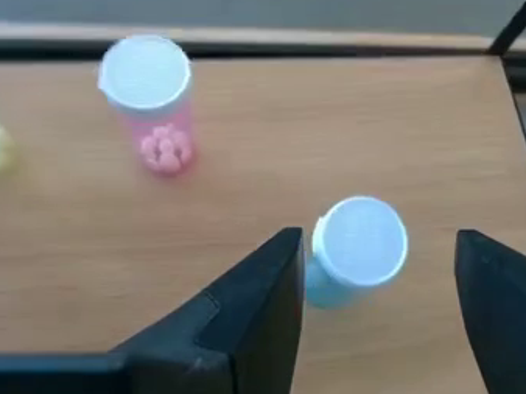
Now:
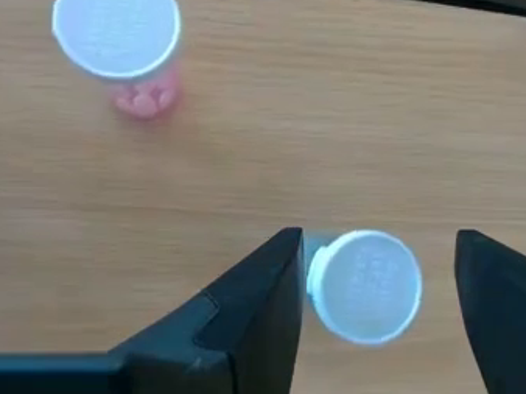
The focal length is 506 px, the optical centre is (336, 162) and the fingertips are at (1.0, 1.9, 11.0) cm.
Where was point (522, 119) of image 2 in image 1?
[485, 134]
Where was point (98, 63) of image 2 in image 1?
[136, 100]
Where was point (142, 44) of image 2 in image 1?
[163, 84]
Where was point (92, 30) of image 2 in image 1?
[130, 79]
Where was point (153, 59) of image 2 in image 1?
[170, 95]
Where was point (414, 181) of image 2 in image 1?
[403, 196]
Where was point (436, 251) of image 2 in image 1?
[435, 254]
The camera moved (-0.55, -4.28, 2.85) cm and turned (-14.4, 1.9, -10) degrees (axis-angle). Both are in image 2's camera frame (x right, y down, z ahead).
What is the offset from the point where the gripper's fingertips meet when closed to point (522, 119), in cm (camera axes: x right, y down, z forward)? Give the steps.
In image 1: (485, 134)
Lens distortion: small
Corrected for the turn = (485, 134) rotated by (14.4, -1.9, 10) degrees = (487, 30)
Disparity in y = 30 - 119 = -89 px
Pixels from centre = 30 - 162 = -132 px
Depth = (focal length * move down - pixels from centre * move ahead) / disparity = (506 * (-4.28) - (-132) * 2.85) / (-89) = (-2165.68 - (-376.2)) / (-89) = -1789.48 / (-89) = 20.1 cm
Right of the camera = (x - centre x) * depth / focal length = (522 - 336) * 20.1 / 506 = 7.4 cm
Down from the camera = (y - centre y) * depth / focal length = (119 - 162) * 20.1 / 506 = -1.7 cm
Offset = (right, down, depth) - fingertips = (7.4, -1.7, 20.1) - (1.0, 1.9, 11.0) = (6.4, -3.6, 9.1) cm
Is that point where the fingertips would close? no
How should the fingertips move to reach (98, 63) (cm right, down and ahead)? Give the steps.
In image 1: (136, 100)
Lens distortion: small
Corrected for the turn = (136, 100) rotated by (14.4, -1.9, 10) degrees = (127, -77)
Disparity in y = -77 - 63 = -140 px
Pixels from centre = -77 - 162 = -239 px
Depth = (focal length * move down - pixels from centre * move ahead) / disparity = (506 * (-4.28) - (-239) * 2.85) / (-140) = (-2165.68 - (-681.15)) / (-140) = -1484.53 / (-140) = 10.6 cm
Right of the camera = (x - centre x) * depth / focal length = (98 - 336) * 10.6 / 506 = -5.0 cm
Down from the camera = (y - centre y) * depth / focal length = (63 - 162) * 10.6 / 506 = -2.1 cm
Offset = (right, down, depth) - fingertips = (-5.0, -2.1, 10.6) - (1.0, 1.9, 11.0) = (-6.0, -4.0, -0.4) cm
Is that point where the fingertips would close? no
